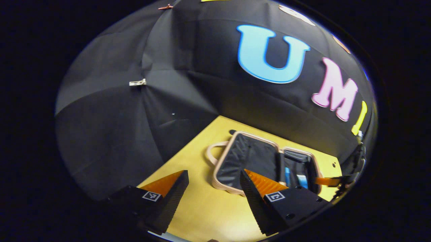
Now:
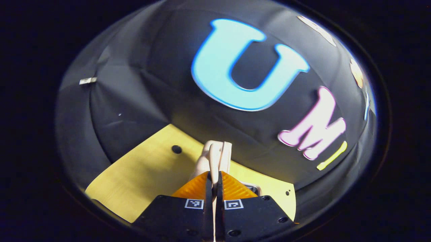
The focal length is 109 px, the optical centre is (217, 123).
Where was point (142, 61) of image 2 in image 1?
[187, 64]
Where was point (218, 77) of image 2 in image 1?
[258, 63]
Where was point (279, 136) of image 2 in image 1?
[313, 99]
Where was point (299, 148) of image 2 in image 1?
[331, 109]
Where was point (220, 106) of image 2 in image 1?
[265, 84]
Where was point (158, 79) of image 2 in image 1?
[208, 75]
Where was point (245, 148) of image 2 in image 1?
[291, 117]
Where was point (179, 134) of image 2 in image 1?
[230, 122]
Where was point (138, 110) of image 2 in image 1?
[192, 107]
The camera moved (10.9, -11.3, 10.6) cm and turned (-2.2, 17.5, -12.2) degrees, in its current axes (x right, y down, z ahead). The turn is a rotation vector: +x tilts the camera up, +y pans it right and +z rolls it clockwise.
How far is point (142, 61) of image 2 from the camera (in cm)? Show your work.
Same point in image 1: (187, 64)
Lens distortion: too large to triangulate
Depth by eye ≈ 31.3 cm
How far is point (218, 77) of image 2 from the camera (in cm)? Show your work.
Same point in image 1: (258, 63)
Lens distortion: too large to triangulate
Depth by eye ≈ 30.6 cm
